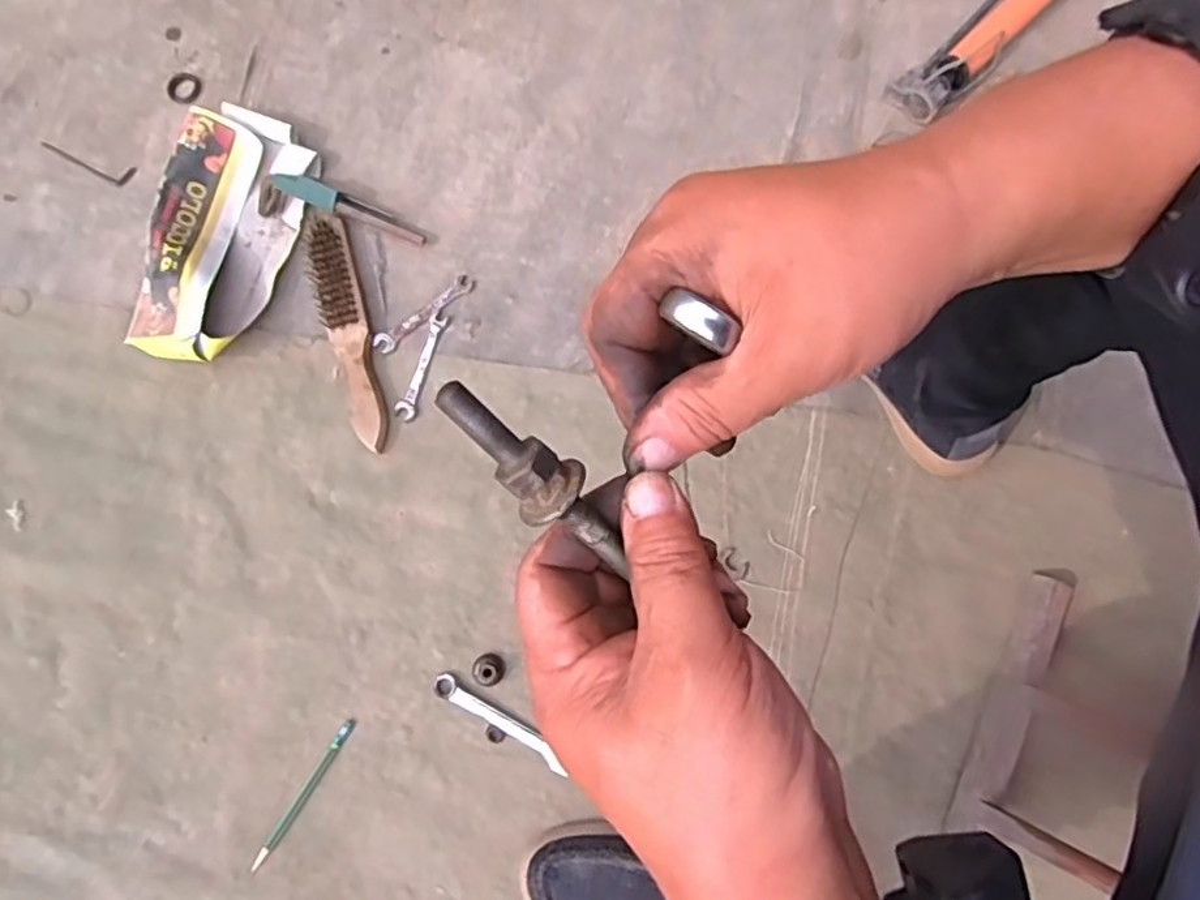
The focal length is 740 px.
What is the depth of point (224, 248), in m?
0.74
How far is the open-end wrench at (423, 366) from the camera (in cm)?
75.4
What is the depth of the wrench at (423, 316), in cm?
77.0
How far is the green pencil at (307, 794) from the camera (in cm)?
68.5
